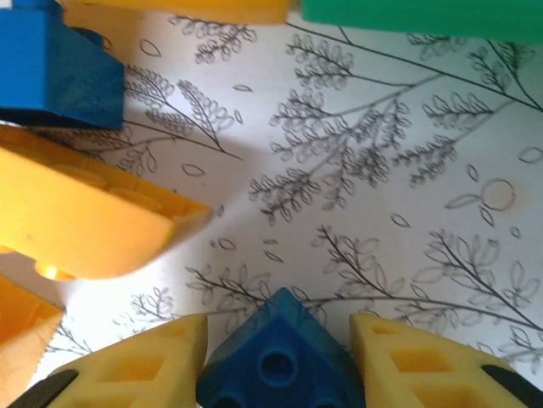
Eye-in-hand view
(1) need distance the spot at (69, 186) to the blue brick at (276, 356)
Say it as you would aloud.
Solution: Six centimetres
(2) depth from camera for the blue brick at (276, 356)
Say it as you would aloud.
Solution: Eight centimetres
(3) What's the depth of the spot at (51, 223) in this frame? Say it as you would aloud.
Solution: Seven centimetres
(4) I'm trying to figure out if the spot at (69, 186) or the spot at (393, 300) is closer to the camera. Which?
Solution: The spot at (69, 186)
